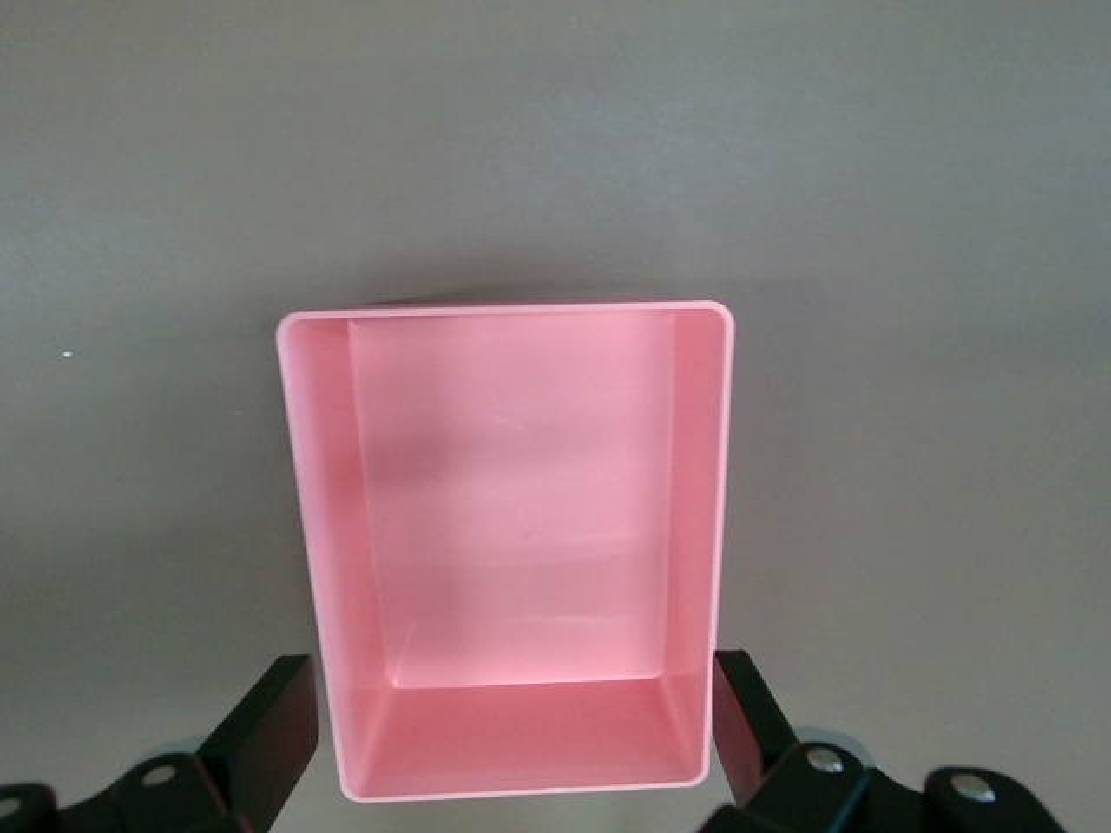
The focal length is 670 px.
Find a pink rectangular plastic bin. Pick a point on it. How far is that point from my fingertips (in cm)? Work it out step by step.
Where the fingertips would meet: pixel (515, 663), depth ≈ 16.4 cm
Pink rectangular plastic bin: pixel (511, 467), depth ≈ 47.9 cm
Ahead = object depth − fingertip depth = 47.9 − 16.4 = 31.5 cm
Right of the fingertips ≈ -2.3 cm
Down from the fingertips ≈ -2.5 cm
Total distance = √(ahead² + right² + down²) = √(31.5² + (-2.3)² + (-2.5)²) = 31.7 cm
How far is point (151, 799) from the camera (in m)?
0.097
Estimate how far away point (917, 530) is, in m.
0.509
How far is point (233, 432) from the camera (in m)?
0.462
